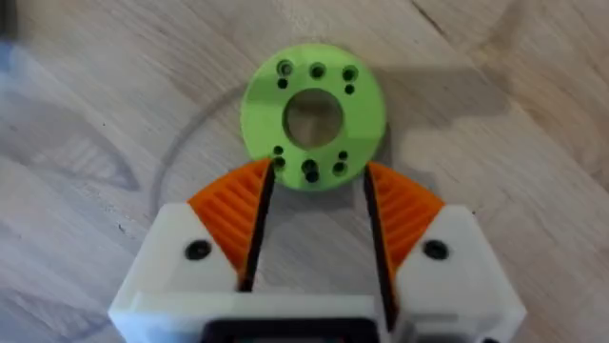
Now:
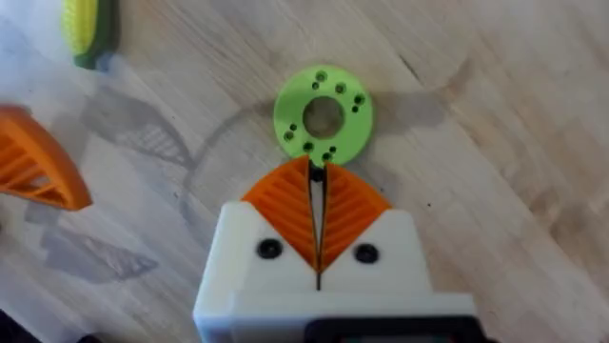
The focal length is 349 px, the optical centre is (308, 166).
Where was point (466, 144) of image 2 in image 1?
[521, 122]
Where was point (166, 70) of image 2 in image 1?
[85, 59]
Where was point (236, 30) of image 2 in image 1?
out of view
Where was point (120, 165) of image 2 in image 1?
[43, 195]
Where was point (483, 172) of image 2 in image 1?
[550, 161]
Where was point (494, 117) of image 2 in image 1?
[560, 79]
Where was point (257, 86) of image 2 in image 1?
[212, 68]
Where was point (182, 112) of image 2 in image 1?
[115, 116]
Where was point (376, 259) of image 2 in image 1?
on the gripper
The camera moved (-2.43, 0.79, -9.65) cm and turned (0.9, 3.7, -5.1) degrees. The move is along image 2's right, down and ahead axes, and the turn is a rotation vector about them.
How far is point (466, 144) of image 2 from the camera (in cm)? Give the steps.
Match in image 1: (521, 122)
Lens distortion: small
With the camera's turn undone = (521, 122) rotated by (-0.9, -3.7, 5.1) degrees = (494, 146)
Parallax in x = 494 - 466 = 28 px
Pixels from centre = 494 - 308 = 186 px
Depth = (focal length * move right - pixels from centre * move ahead) / parallax = (349 * (-2.43) - 186 * (-9.65)) / 28 = (-848.07 - (-1794.9)) / 28 = 946.83 / 28 = 33.8 cm
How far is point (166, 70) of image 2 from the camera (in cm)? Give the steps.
Match in image 1: (85, 59)
Lens distortion: small
With the camera's turn undone = (85, 59) rotated by (-0.9, -3.7, 5.1) degrees = (64, 39)
Parallax in x = 64 - 166 = -102 px
Pixels from centre = 64 - 308 = -244 px
Depth = (focal length * move right - pixels from centre * move ahead) / parallax = (349 * (-2.43) - (-244) * (-9.65)) / (-102) = (-848.07 - 2354.6) / (-102) = -3202.67 / (-102) = 31.4 cm
